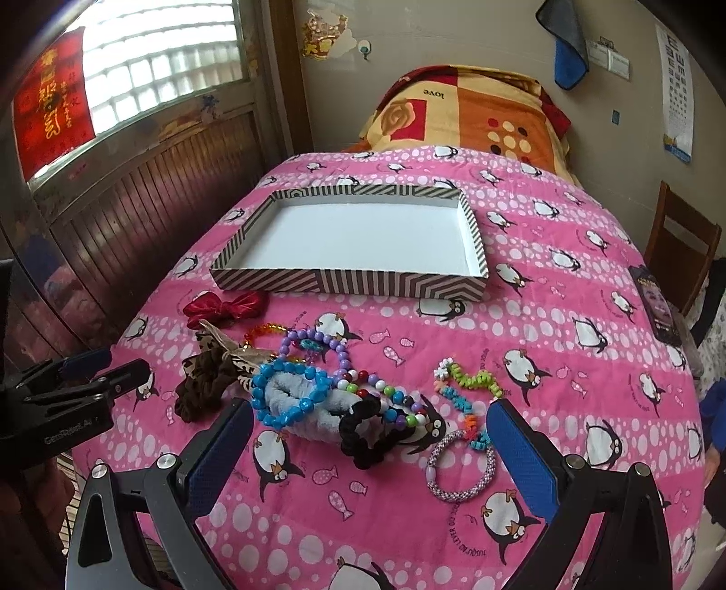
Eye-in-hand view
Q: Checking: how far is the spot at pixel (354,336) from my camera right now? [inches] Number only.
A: 10.9
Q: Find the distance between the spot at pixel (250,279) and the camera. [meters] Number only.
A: 0.310
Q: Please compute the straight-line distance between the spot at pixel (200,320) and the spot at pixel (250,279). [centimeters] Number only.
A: 8.0
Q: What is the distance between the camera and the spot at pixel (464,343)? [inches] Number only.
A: 10.2
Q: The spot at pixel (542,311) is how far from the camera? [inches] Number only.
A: 11.0
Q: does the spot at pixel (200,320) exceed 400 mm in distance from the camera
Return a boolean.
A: false
